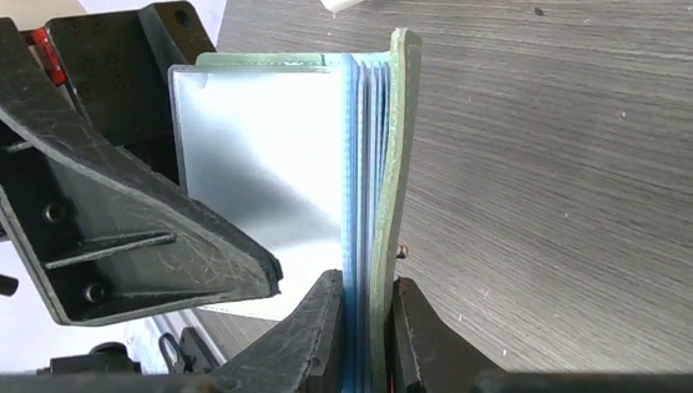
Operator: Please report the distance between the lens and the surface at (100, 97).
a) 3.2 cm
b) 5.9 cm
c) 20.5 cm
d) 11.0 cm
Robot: c)
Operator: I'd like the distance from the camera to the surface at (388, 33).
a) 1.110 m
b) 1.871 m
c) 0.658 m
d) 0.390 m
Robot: d)
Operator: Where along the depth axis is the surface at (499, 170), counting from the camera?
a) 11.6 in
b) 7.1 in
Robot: a)
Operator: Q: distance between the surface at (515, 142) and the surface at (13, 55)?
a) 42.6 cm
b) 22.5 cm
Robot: b)
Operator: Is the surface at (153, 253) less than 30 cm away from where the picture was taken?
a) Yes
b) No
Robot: a)
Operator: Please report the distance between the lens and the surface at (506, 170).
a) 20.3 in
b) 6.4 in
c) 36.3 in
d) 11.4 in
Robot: d)
